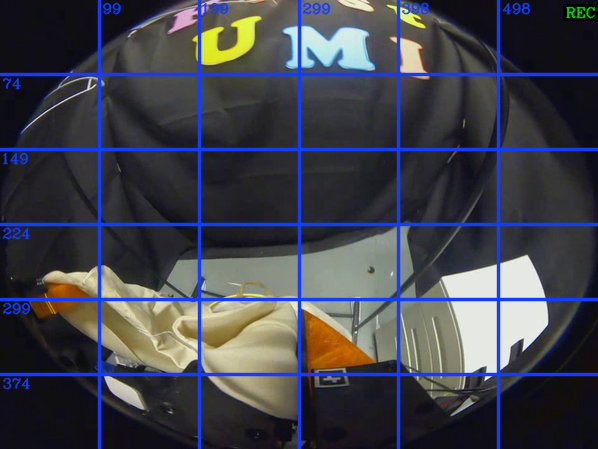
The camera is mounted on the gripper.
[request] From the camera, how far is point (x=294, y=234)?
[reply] About 1052 millimetres.
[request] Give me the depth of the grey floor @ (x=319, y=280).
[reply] About 1091 millimetres.
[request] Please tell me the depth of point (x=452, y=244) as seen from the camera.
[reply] About 796 millimetres.
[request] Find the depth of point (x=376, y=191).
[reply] About 937 millimetres.
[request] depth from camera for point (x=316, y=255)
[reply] About 1207 millimetres.
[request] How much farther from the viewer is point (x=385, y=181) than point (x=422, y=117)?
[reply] About 265 millimetres.
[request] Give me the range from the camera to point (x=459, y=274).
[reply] About 385 millimetres.
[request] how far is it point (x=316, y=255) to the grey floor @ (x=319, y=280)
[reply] About 189 millimetres.
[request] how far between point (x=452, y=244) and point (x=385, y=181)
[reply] About 513 millimetres.
